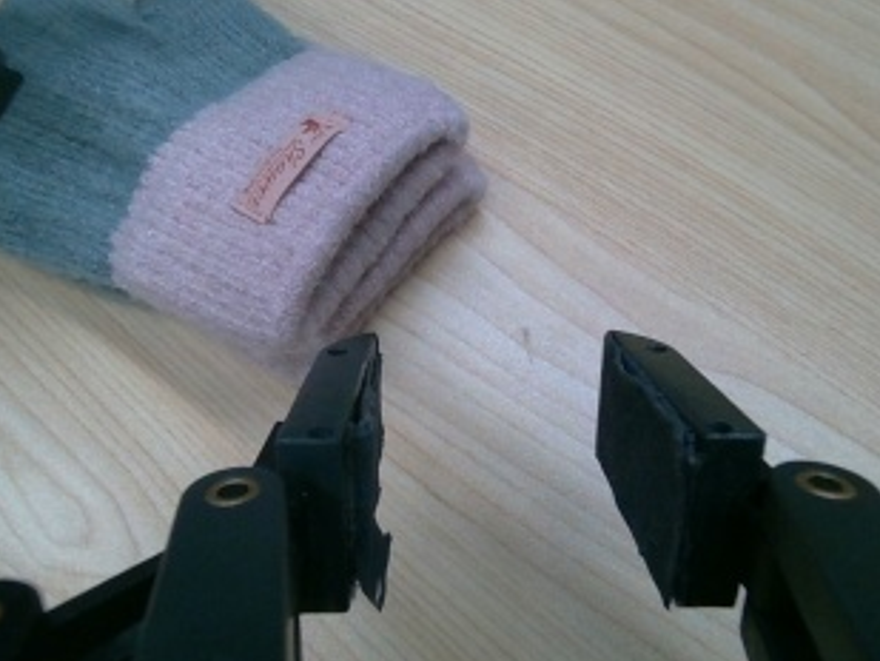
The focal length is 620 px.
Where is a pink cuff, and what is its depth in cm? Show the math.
Position in the image: (269, 198)
Opposite edges: (181, 317), (414, 78)
Size in the image = √((414 - 181)² + (317 - 78)²) = 334 px
Actual size ≈ 7.8 cm
Depth = focal length · actual size / size in the image = 620 · 7.8 / 334 = 14.5 cm
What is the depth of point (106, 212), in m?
0.146
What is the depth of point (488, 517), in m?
0.145
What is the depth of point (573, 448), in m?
0.152
